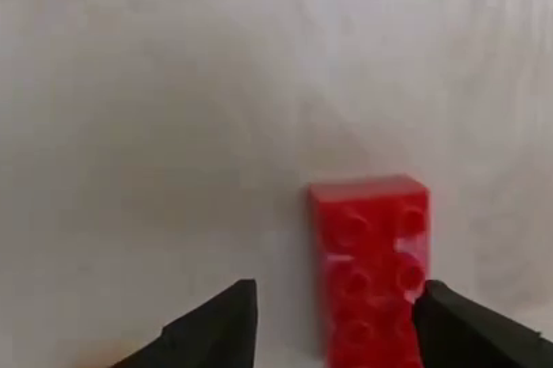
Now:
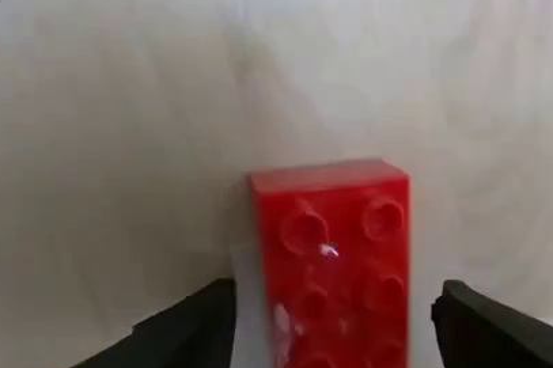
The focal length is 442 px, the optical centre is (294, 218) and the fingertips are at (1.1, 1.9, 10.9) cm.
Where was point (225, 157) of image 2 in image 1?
[292, 171]
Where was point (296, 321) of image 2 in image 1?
[343, 296]
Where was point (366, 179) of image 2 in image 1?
[396, 193]
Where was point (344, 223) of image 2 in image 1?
[381, 224]
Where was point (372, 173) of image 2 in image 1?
[401, 187]
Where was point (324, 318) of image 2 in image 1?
[364, 295]
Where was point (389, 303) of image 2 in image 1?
[413, 285]
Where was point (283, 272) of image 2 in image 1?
[334, 259]
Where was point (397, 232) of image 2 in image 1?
[420, 232]
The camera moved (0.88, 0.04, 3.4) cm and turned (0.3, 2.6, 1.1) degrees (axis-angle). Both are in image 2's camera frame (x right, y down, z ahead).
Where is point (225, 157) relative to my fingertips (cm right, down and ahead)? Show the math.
Match in image 1: (292, 171)
Lens distortion: small
Without the rotation = (292, 171) rotated by (-0.3, -2.6, -1.1) degrees = (271, 174)
Parallax in x = 271 − 225 = 46 px
Pixels from centre = 271 − 294 = -23 px
Depth = (focal length × move right − pixels from centre × move ahead) / parallax = (442 × 0.88 − (-23) × 3.4) / 46 = (388.96 − (-78.2)) / 46 = 467.16 / 46 = 10.2 cm
Right of the camera = (x − centre x) × depth / focal length = (225 − 294) × 10.2 / 442 = -1.6 cm
Down from the camera = (y − centre y) × depth / focal length = (157 − 218) × 10.2 / 442 = -1.4 cm
Offset = (right, down, depth) − fingertips = (-1.6, -1.4, 10.2) − (1.1, 1.9, 10.9) = (-2.7, -3.3, -0.7) cm
Would closing now pinch that exact spot? no
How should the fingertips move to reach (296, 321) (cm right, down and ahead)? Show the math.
Match in image 1: (343, 296)
Lens distortion: small
Without the rotation = (343, 296) rotated by (-0.3, -2.6, -1.1) degrees = (324, 297)
Parallax in x = 324 − 296 = 28 px
Pixels from centre = 324 − 294 = 30 px
Depth = (focal length × move right − pixels from centre × move ahead) / parallax = (442 × 0.88 − 30 × 3.4) / 28 = (388.96 − 102) / 28 = 286.96 / 28 = 10.2 cm
Right of the camera = (x − centre x) × depth / focal length = (296 − 294) × 10.2 / 442 = 0.0 cm
Down from the camera = (y − centre y) × depth / focal length = (321 − 218) × 10.2 / 442 = 2.4 cm
Offset = (right, down, depth) − fingertips = (0.0, 2.4, 10.2) − (1.1, 1.9, 10.9) = (-1.1, 0.5, -0.7) cm
Would closing now pinch that exact spot? yes
